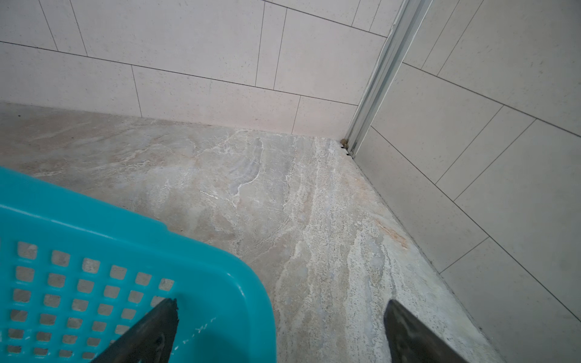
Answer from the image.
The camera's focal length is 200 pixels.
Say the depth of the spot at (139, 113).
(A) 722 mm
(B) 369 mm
B
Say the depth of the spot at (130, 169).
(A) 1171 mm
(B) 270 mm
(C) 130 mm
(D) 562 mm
B
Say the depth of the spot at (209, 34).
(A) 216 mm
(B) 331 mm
B
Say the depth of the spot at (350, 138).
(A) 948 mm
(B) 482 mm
B
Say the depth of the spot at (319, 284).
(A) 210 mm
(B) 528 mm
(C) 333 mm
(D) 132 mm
A
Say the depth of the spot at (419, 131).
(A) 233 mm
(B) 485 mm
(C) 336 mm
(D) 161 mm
C
